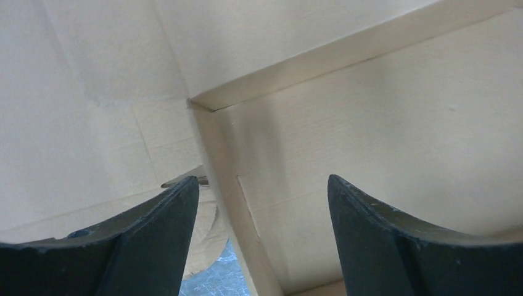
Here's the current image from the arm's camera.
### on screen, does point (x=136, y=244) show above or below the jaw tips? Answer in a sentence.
Point (x=136, y=244) appears below the jaw tips in the image.

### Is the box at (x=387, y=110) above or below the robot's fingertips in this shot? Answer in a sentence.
In the shot, the box at (x=387, y=110) is above the robot's fingertips.

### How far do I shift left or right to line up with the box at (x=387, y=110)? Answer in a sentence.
Taken left-right from the claw, the box at (x=387, y=110) is located 107 mm right.

